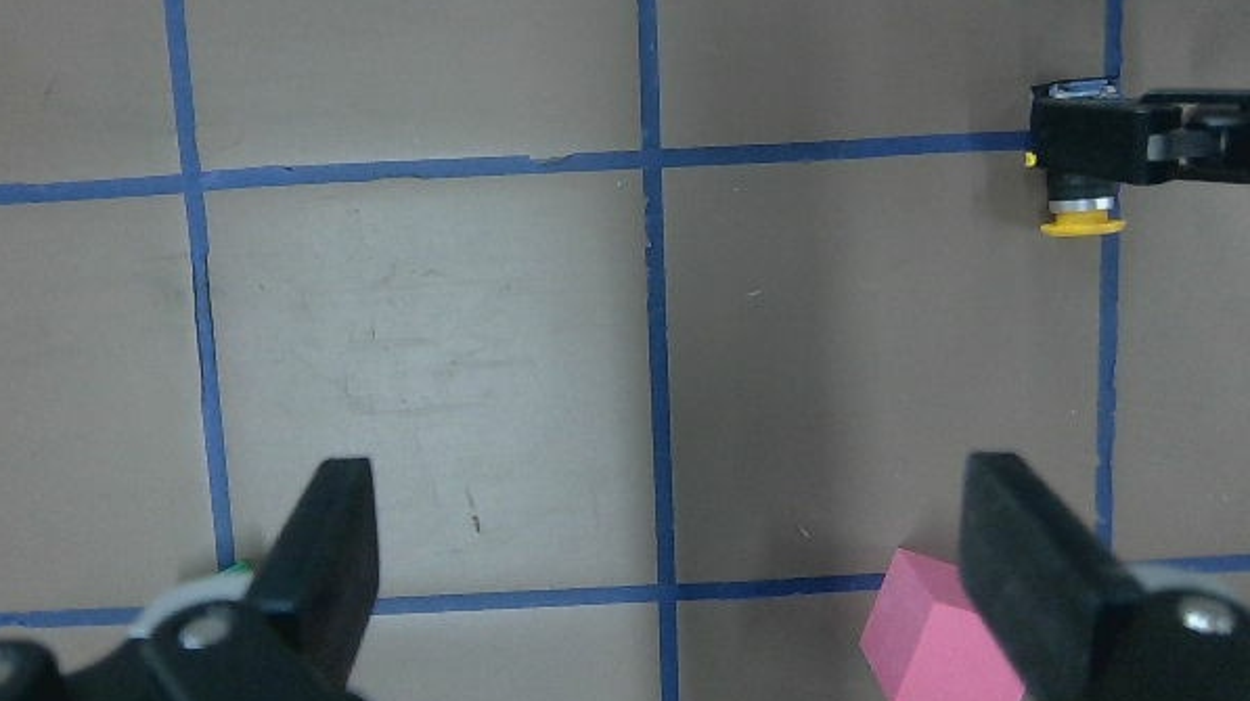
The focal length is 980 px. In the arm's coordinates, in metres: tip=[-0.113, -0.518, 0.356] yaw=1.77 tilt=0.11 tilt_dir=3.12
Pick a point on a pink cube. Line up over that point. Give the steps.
Pink cube: pixel (941, 666)
Going straight down, the gripper lands at: (618, 249)
Offset right in the picture ~ 0.152 m
Offset up in the picture ~ -0.198 m
Picture right, in the arm's axes = (cos(yaw), sin(yaw)) = (cos(1.77), sin(1.77)) = (-0.198, 0.980)
Picture up, in the arm's axes = (-sin(yaw), cos(yaw)) = (-0.980, -0.198)
Move = offset right * picture right + offset up * picture up = 0.152 * (-0.198, 0.980) + (-0.198) * (-0.980, -0.198) = (0.164, 0.188) m
New position = tip + move = (-0.113, -0.518) + (0.164, 0.188) = (0.051, -0.330) m
Distance to move = sqrt(0.164**2 + 0.188**2) = 0.249 m
Lined up to begin with (within 0.02 m)? 0.249 >= 0.02, so no
